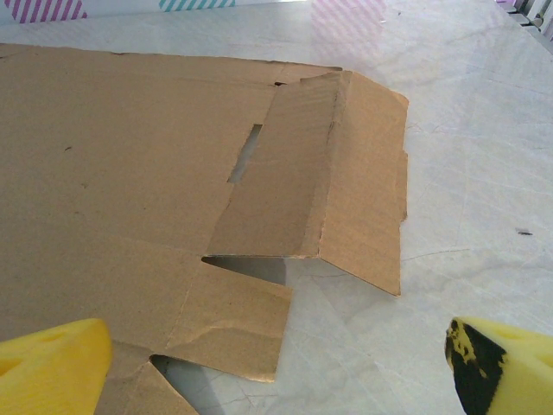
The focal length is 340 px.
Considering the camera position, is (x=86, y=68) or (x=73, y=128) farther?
(x=86, y=68)

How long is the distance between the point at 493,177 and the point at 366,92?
0.099 meters

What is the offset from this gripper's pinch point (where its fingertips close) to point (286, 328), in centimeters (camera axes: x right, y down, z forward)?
(0.5, 2.1, 6.5)

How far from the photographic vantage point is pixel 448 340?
0.094 meters

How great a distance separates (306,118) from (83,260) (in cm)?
16.6

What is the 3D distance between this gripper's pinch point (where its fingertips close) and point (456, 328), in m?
0.048

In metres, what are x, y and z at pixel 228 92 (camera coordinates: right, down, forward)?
(-0.036, -0.096, 0.280)

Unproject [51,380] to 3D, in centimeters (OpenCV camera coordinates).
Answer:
(-4.7, 3.6, 7.1)

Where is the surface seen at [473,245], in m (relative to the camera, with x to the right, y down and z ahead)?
(0.106, 0.019, 0.179)

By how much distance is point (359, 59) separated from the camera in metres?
0.299

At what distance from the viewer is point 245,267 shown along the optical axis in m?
0.179

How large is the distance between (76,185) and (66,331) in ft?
0.557

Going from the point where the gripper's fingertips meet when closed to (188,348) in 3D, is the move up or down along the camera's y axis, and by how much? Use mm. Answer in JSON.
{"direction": "down", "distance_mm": 29}

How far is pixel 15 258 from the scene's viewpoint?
0.629 feet

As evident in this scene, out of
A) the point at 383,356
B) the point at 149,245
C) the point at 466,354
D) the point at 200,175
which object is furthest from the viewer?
the point at 200,175

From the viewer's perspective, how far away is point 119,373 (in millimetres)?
150

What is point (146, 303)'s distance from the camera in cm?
17.0

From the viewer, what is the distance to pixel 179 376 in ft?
0.486

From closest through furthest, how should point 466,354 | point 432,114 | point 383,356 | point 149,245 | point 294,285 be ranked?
point 466,354 → point 383,356 → point 294,285 → point 149,245 → point 432,114

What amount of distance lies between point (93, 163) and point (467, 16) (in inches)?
14.62

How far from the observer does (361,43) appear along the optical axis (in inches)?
12.45

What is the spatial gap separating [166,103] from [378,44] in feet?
0.655

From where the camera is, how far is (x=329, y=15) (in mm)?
356

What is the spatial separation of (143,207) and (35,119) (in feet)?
0.486

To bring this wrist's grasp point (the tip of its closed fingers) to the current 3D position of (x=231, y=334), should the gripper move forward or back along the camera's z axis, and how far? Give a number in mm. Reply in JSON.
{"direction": "forward", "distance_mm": 65}

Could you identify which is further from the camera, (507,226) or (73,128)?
(73,128)
